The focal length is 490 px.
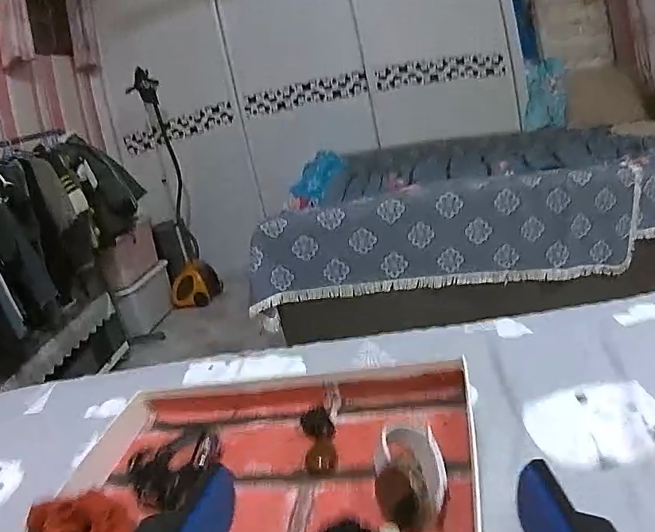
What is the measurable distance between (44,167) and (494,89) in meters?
2.873

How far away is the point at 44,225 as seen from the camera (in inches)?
79.79

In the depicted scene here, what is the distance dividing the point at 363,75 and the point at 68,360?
2.606m

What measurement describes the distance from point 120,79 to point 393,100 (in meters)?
2.092

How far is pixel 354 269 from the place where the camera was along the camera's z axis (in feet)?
5.100

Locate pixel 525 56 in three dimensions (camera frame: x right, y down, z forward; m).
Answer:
(1.387, -1.582, 3.157)

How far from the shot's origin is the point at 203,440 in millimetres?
407

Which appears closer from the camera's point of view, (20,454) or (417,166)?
(20,454)

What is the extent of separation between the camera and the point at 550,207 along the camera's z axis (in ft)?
4.695

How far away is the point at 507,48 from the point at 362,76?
1056mm

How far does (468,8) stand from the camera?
3049mm

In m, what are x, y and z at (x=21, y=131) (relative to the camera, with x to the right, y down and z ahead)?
(-1.900, -0.906, 2.549)

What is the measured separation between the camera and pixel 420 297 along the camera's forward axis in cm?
155.6

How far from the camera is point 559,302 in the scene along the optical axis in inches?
59.45

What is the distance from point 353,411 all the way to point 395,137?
320.8cm

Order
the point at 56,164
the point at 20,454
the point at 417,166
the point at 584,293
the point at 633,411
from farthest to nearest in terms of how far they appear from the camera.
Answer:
the point at 417,166
the point at 56,164
the point at 584,293
the point at 20,454
the point at 633,411

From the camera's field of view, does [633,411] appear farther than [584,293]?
No

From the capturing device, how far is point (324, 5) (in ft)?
10.360

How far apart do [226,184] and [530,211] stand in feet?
8.593

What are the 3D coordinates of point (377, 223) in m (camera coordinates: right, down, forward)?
(0.154, -0.134, 1.511)

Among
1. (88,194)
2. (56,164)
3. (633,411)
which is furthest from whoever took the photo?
(88,194)

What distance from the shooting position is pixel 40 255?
6.207 ft

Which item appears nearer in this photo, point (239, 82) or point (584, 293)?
point (584, 293)
